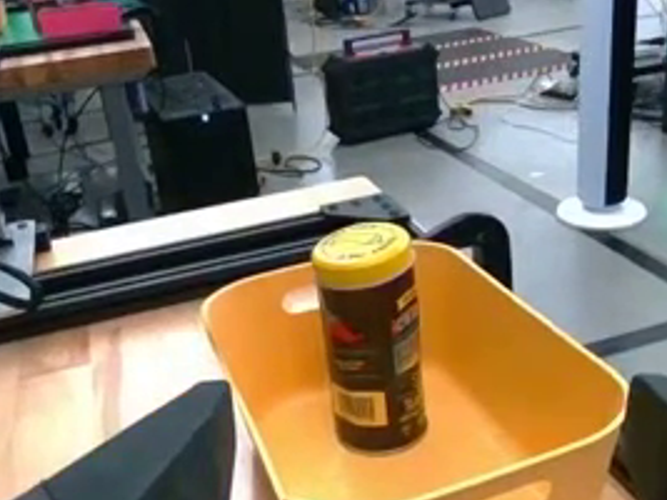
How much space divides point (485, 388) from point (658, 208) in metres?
2.71

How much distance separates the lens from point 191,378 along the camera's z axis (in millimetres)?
521

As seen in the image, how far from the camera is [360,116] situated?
12.334 ft

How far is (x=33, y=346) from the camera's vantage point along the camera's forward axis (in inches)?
23.00

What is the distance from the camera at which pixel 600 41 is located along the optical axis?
267.6 cm

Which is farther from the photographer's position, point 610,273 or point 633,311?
point 610,273

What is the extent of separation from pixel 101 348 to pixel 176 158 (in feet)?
6.48

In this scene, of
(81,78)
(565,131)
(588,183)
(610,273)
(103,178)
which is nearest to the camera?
(81,78)

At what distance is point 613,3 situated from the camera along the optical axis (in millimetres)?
2597

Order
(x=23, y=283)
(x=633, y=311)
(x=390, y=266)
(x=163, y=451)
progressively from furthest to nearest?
1. (x=633, y=311)
2. (x=23, y=283)
3. (x=390, y=266)
4. (x=163, y=451)

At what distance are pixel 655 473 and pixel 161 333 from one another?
51.5 centimetres

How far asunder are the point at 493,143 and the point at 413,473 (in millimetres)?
3411

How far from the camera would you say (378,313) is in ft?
1.29

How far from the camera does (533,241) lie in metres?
2.76

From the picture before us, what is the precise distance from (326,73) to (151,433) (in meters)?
3.71

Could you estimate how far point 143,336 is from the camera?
58.1 cm

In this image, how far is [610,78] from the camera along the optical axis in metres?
2.69

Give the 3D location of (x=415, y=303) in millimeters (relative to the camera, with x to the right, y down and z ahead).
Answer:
(42, 27, 406)

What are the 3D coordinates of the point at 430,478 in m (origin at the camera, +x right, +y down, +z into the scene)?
(0.049, 0.114, 0.400)

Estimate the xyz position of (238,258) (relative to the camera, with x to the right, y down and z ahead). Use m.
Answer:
(-0.075, 0.007, 0.646)

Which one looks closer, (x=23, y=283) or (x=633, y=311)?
(x=23, y=283)

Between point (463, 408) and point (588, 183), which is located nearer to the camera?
point (463, 408)

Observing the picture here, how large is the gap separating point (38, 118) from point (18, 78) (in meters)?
2.56
